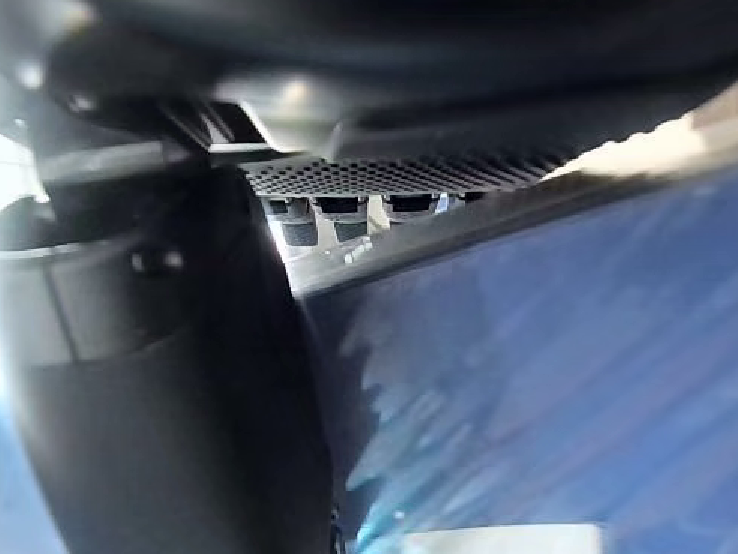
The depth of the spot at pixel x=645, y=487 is 4.8 in.
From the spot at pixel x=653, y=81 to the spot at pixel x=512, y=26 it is 0.8 in.
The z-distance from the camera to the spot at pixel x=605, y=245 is 4.0 in.
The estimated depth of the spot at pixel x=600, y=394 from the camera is 4.5 in.
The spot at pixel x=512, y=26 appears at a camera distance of 1.9 in.
